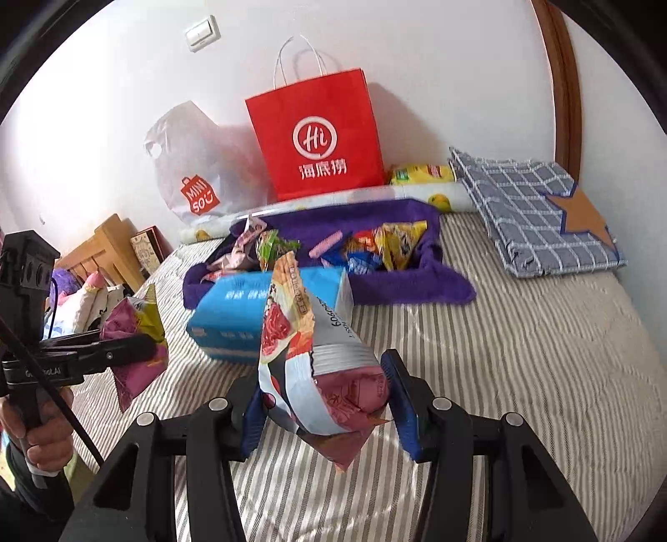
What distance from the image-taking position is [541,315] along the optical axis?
0.21m

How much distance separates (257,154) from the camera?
0.54m

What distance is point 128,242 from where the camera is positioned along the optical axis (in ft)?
2.57

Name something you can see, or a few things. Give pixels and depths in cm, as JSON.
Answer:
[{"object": "blue tissue pack", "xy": [250, 317], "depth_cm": 21.7}, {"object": "blue checked cushion", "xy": [534, 209], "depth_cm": 30.1}]

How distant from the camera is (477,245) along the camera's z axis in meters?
0.32

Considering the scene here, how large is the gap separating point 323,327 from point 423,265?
7.94 inches

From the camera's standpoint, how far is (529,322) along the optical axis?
20.4 centimetres

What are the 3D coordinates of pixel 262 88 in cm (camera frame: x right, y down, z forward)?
(-15.1, -44.9, 42.9)

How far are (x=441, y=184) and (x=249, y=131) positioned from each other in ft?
1.47

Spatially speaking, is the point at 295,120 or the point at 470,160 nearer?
the point at 470,160

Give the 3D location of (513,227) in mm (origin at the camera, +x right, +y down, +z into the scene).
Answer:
(241, -81, 266)

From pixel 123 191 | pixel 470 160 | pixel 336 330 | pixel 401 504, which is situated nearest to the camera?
pixel 336 330

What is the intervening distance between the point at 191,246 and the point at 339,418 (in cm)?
59.1

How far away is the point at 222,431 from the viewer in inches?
2.61

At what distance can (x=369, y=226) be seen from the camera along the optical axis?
0.41m

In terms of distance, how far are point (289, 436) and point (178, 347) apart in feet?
0.68

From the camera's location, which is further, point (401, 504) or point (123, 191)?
point (123, 191)

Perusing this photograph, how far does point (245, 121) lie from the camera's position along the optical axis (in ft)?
1.61
